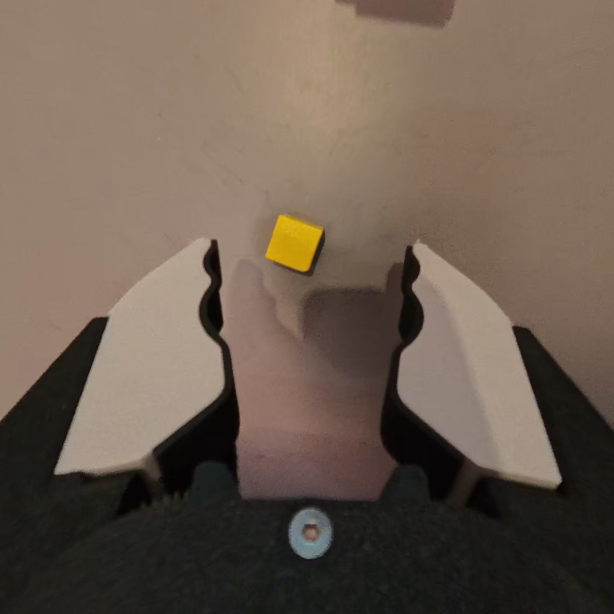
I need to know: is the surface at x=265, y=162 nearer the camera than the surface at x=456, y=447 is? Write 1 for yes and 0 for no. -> 0
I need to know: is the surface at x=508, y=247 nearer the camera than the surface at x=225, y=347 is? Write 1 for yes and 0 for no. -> 0
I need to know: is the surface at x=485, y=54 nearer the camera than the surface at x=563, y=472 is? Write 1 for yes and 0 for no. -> 0
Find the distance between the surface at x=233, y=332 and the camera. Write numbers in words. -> twenty centimetres
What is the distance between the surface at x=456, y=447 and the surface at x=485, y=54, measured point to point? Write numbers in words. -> seventeen centimetres
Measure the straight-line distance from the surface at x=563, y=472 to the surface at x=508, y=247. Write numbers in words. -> fourteen centimetres
